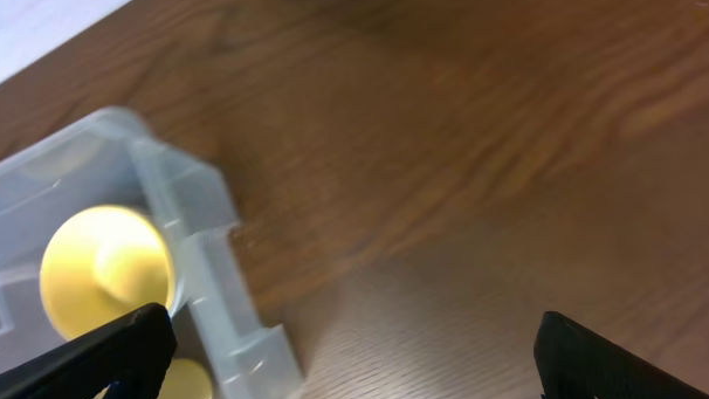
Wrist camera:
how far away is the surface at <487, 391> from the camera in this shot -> 33 cm
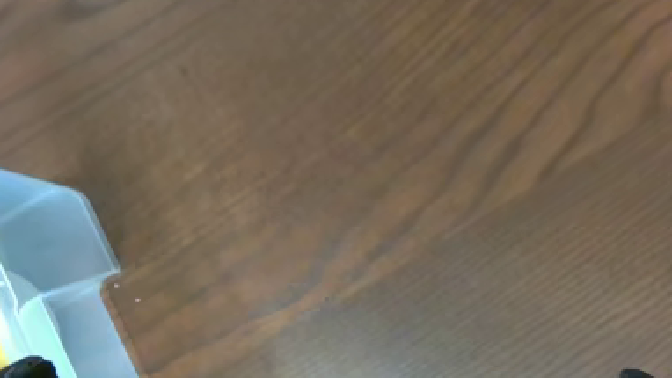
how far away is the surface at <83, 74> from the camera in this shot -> 38 cm
